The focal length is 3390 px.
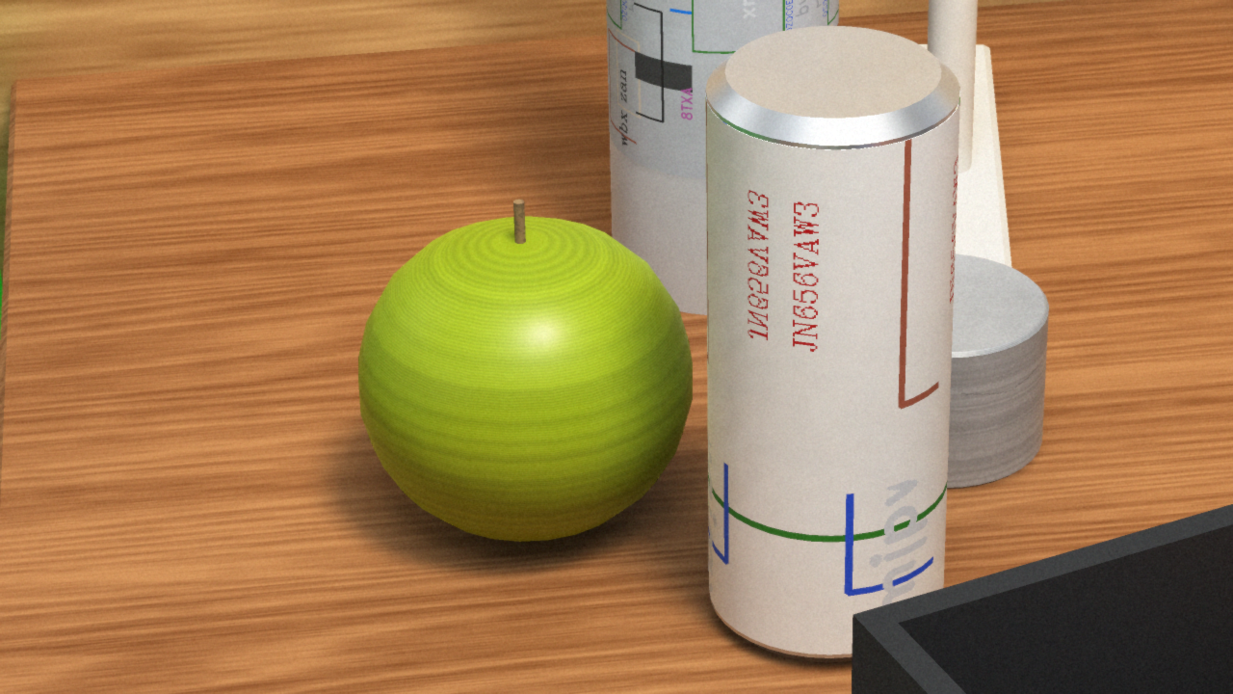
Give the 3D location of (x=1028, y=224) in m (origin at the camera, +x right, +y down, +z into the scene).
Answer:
(0.113, -0.034, 0.929)

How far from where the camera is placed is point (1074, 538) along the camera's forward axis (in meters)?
0.79

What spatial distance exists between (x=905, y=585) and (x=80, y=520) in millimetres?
202

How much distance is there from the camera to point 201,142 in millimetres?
983

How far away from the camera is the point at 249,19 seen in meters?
1.02

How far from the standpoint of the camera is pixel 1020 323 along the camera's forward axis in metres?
0.81

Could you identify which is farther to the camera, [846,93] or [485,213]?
[485,213]

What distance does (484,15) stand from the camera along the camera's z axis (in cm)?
103.3

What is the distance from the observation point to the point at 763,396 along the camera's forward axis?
0.72 metres

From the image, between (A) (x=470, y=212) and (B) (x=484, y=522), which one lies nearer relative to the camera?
(B) (x=484, y=522)

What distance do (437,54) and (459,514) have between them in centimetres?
28.9

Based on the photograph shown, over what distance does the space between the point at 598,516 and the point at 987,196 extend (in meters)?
0.19

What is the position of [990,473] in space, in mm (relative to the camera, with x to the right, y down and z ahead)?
(90, 30, 812)

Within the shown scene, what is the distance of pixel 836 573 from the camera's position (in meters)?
0.73

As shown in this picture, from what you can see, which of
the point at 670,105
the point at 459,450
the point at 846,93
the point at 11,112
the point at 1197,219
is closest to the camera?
the point at 846,93

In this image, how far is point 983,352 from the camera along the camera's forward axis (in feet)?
2.61

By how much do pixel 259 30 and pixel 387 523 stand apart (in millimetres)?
266
